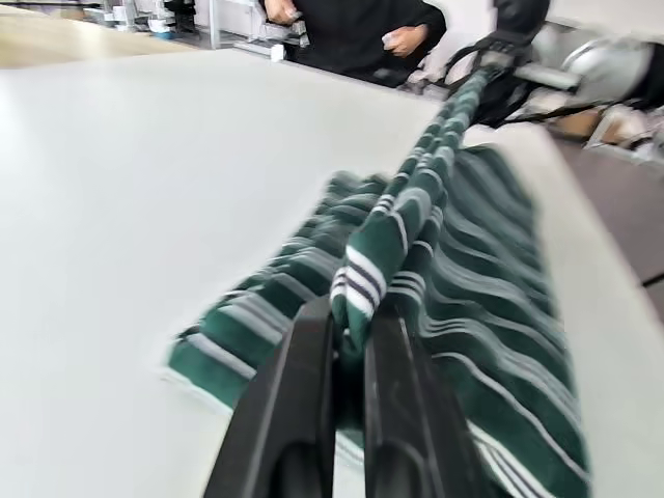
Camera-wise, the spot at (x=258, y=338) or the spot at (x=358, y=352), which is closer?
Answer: spot at (x=358, y=352)
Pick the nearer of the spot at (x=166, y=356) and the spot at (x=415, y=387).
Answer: spot at (x=415, y=387)
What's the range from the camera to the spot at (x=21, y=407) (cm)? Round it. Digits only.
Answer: 12
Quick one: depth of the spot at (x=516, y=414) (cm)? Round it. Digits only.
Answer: 14
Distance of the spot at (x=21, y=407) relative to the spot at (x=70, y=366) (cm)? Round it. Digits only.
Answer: 2
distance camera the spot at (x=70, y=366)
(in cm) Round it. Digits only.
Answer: 13
